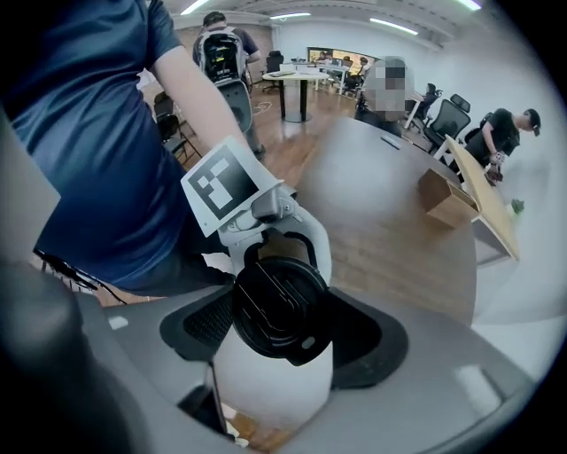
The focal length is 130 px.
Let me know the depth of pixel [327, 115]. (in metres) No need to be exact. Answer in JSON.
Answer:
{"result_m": 1.91}
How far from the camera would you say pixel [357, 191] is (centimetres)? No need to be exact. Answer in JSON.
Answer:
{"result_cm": 35}
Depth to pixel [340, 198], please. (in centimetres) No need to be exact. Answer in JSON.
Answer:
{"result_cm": 34}
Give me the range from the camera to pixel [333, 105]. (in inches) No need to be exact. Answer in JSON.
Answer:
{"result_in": 84}
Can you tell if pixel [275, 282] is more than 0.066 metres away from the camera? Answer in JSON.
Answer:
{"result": true}
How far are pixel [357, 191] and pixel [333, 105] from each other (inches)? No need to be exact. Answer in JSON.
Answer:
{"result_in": 121}
